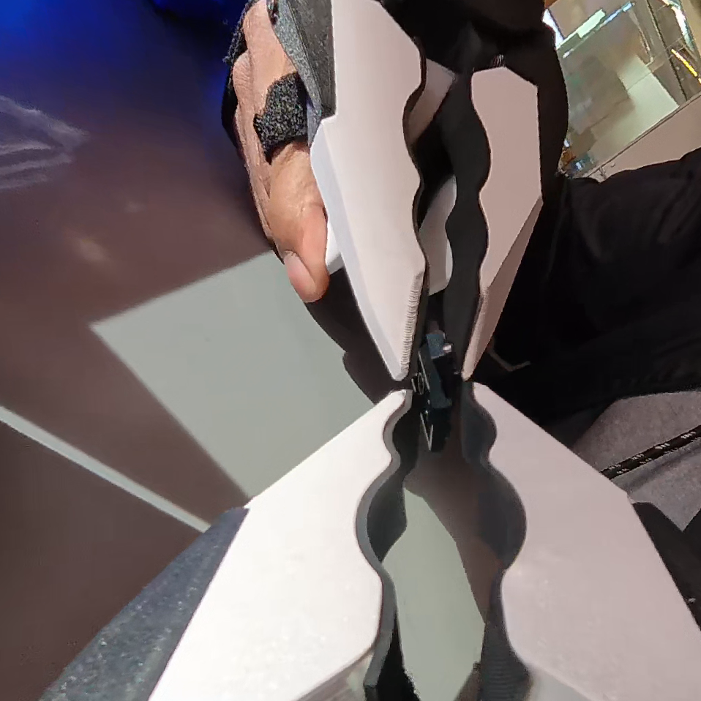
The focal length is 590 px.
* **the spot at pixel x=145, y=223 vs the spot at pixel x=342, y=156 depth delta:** 0.061 m
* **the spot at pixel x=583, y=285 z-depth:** 0.359 m
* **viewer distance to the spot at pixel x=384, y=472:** 0.100 m
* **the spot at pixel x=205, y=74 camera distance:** 0.315 m
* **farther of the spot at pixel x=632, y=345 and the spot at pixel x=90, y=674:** the spot at pixel x=632, y=345
